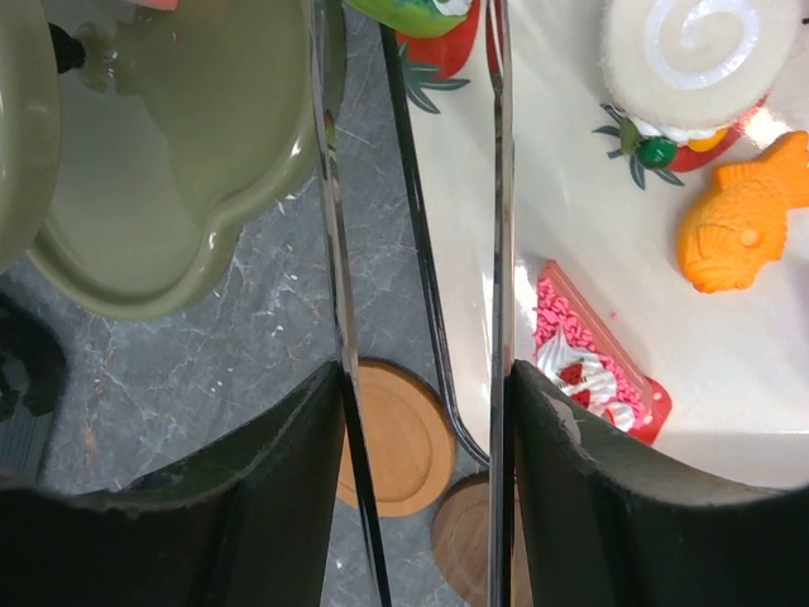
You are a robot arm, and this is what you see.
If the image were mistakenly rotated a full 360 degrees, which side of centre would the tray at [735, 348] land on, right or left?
right
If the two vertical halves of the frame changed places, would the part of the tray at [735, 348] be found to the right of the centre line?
no
